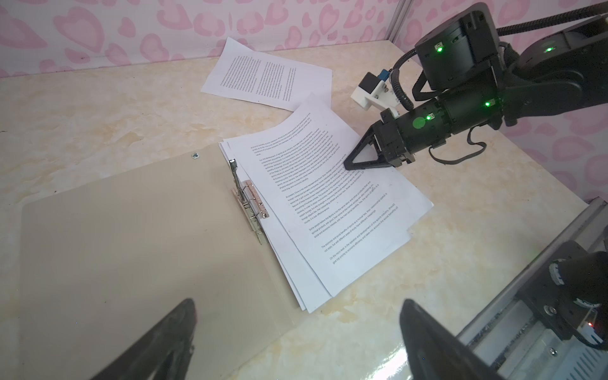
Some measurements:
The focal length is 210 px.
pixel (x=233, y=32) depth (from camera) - 56.6 cm
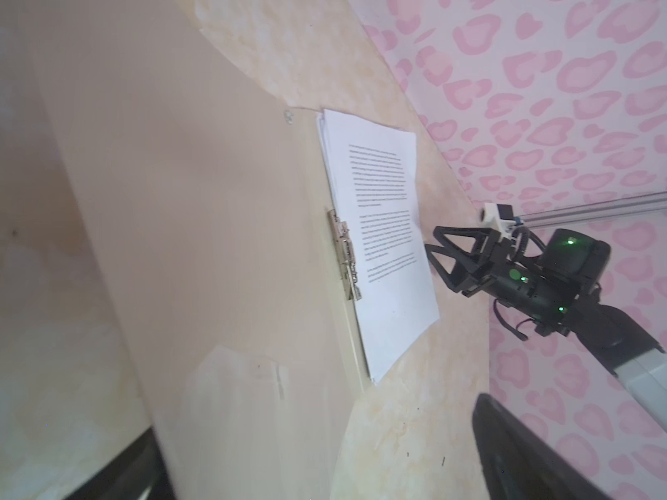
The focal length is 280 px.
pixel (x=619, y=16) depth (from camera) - 38.5 cm
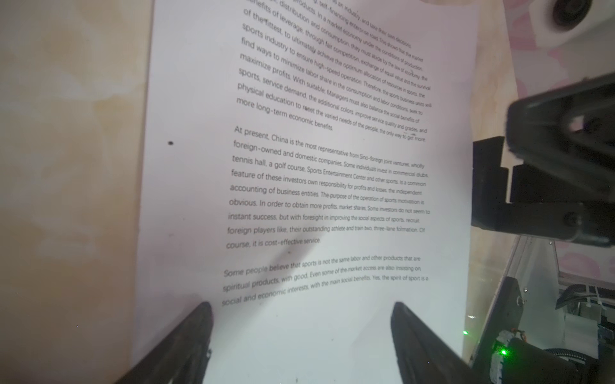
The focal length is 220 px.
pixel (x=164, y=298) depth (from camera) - 8.8 cm
